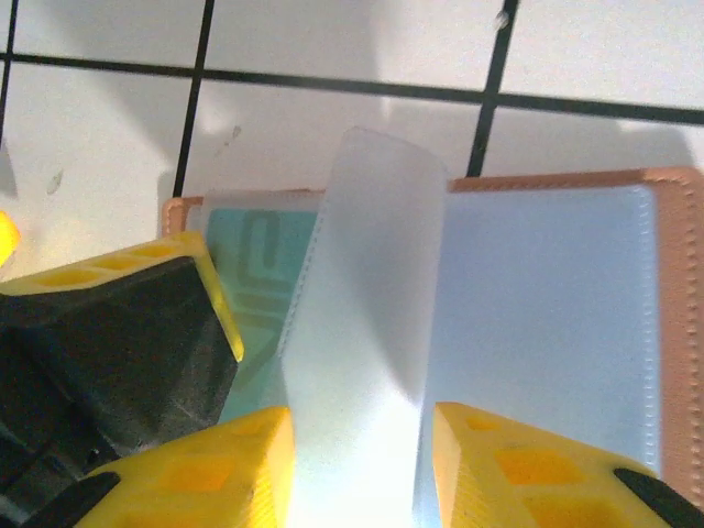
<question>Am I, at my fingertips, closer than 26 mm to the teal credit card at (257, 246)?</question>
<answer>no</answer>
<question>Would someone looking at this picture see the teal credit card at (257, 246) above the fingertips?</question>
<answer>yes</answer>
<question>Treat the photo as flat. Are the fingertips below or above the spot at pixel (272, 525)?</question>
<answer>above</answer>
